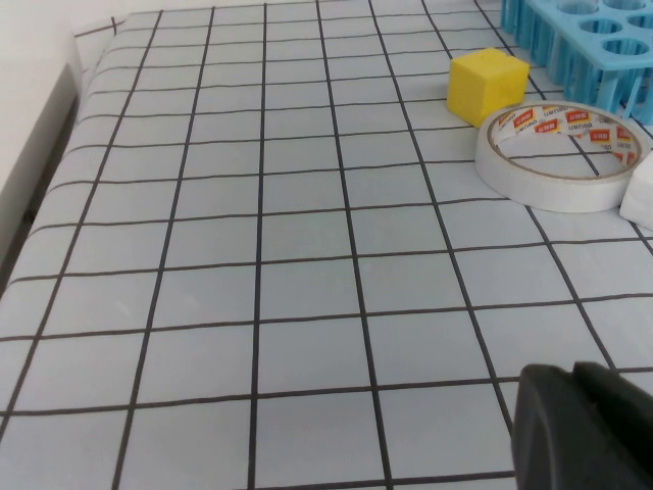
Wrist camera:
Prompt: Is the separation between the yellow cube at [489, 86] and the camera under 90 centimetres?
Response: Yes

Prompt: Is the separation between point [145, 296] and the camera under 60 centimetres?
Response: Yes

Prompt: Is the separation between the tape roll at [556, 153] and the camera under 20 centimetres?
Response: No

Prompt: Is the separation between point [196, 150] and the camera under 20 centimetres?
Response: No

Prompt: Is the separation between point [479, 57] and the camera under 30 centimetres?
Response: No

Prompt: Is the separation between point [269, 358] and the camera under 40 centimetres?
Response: Yes

